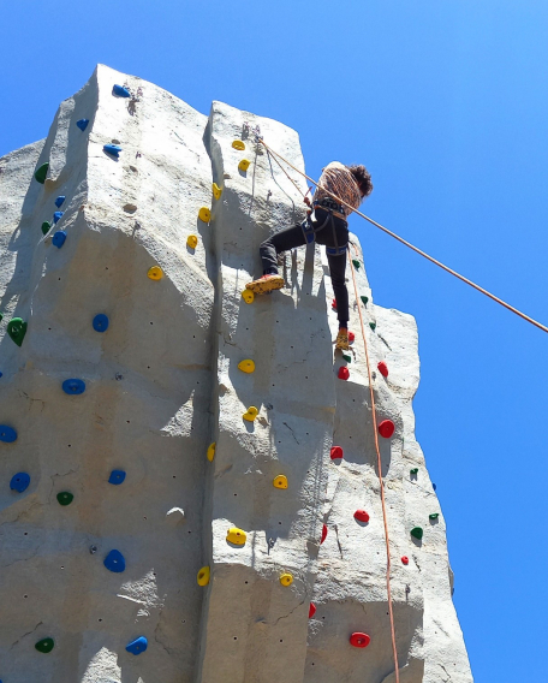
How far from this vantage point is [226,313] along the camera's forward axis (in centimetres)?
592

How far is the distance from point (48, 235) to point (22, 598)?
2313 millimetres

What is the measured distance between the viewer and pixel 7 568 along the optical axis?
201 inches

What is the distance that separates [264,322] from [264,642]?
2028 mm

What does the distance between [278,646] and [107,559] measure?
3.67 feet

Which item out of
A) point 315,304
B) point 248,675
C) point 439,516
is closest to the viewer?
point 248,675

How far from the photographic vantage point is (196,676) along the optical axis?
5.22 m

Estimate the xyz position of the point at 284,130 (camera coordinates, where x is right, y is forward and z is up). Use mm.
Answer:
(85, 7473, 1750)

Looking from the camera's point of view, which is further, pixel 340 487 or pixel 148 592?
pixel 340 487

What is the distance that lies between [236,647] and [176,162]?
11.3 feet

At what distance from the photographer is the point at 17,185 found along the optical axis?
740cm

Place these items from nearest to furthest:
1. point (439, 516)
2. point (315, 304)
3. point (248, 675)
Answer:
point (248, 675) < point (315, 304) < point (439, 516)

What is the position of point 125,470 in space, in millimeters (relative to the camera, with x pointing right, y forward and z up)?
(-908, 5520, -790)

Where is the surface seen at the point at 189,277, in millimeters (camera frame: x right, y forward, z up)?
(-566, 6019, 429)

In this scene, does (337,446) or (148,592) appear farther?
(337,446)

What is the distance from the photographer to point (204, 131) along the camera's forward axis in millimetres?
7377

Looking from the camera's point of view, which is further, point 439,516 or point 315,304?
point 439,516

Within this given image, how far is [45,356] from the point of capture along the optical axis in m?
5.49

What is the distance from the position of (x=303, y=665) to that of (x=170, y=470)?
1414 millimetres

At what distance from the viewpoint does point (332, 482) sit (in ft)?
20.6

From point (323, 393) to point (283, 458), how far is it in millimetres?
573

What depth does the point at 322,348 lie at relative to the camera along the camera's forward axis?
611cm

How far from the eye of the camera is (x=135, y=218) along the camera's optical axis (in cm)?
590
